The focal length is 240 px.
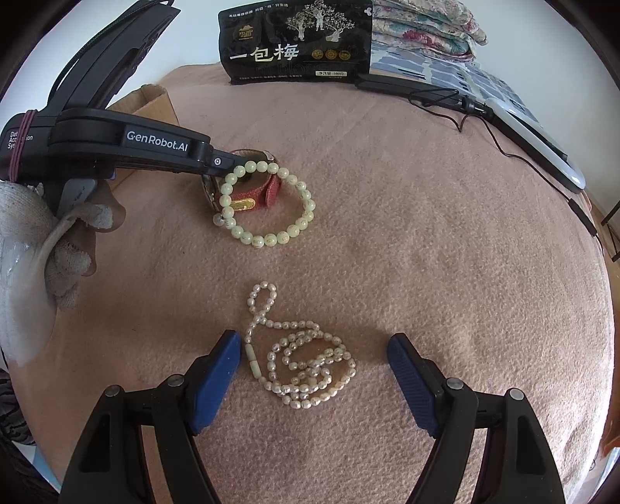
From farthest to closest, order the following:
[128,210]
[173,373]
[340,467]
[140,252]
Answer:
[128,210]
[140,252]
[173,373]
[340,467]

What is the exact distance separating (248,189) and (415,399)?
5.75 inches

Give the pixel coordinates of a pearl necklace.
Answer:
(302, 360)

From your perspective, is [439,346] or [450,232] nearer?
[439,346]

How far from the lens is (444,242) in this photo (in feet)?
0.464

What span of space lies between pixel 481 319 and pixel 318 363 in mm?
101

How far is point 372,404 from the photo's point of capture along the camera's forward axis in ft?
0.330

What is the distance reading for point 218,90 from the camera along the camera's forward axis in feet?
0.942

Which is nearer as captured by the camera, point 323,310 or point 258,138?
point 323,310

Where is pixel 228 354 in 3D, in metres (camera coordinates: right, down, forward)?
(-0.036, 0.036, 0.093)

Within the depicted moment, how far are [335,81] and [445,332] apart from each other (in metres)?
0.362

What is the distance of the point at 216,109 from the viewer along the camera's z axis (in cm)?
24.6

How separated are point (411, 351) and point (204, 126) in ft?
0.968

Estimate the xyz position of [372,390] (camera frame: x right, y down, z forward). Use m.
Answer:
(0.030, 0.059, 0.104)

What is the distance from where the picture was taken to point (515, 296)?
120 millimetres

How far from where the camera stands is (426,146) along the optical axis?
19.5 centimetres

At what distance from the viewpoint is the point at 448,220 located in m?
0.150

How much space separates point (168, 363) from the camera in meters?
0.109
